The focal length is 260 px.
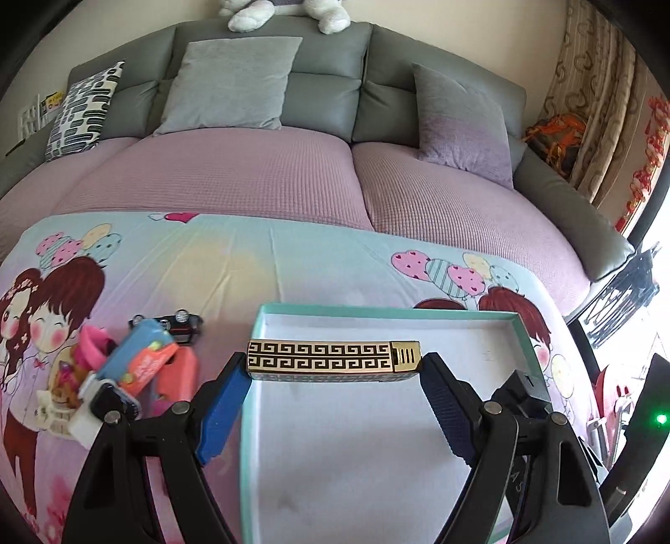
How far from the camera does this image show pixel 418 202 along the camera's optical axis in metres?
0.471

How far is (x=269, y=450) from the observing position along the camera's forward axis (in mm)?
162

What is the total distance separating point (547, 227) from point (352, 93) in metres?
0.798

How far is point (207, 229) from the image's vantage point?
0.307 meters

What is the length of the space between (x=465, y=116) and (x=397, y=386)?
854 mm

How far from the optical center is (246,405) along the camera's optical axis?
0.524 ft

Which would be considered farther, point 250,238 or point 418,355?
point 250,238

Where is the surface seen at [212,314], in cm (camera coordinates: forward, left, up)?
(23.0, 11.8, -2.5)

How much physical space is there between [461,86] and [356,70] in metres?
0.384

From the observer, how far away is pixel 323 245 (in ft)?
1.061

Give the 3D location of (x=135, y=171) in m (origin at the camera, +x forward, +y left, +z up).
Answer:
(0.398, 0.438, 0.257)

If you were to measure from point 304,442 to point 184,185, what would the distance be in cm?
44.5

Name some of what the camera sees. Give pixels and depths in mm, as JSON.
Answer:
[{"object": "black toy car", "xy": [180, 322], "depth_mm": 189}, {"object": "pastel cartoon-print cloth", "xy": [176, 260], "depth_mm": 261}]

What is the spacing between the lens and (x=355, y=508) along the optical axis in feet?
0.458

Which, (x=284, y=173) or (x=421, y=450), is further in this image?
(x=284, y=173)

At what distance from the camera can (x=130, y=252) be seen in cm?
25.3

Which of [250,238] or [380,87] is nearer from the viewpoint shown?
[250,238]

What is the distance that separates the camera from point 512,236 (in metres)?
0.481
